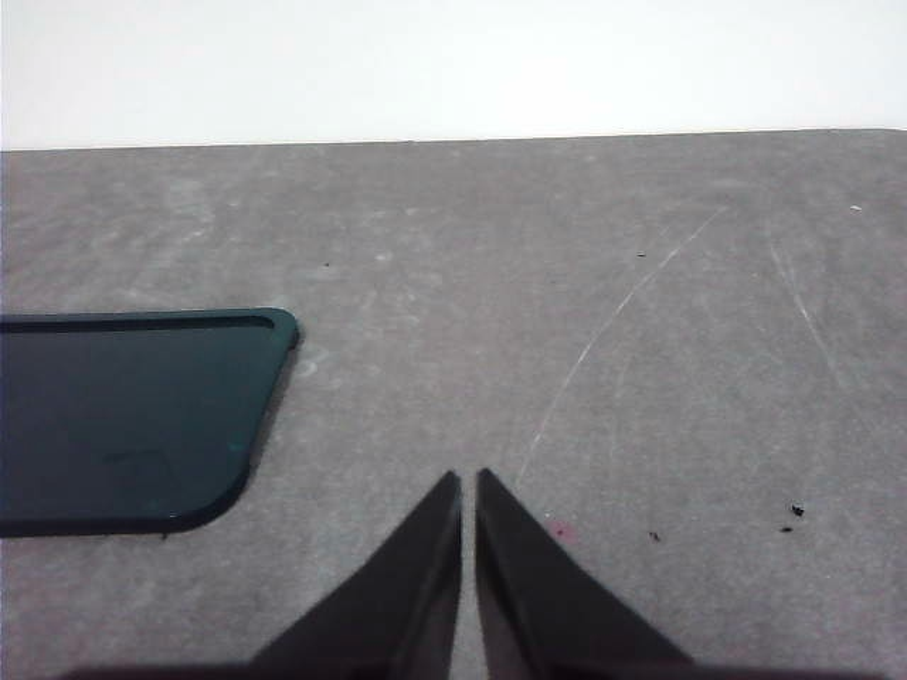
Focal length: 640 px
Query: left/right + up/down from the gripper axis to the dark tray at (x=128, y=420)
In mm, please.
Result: left by 164 millimeters / down by 78 millimeters
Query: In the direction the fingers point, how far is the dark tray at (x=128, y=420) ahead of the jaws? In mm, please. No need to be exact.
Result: 172 millimeters
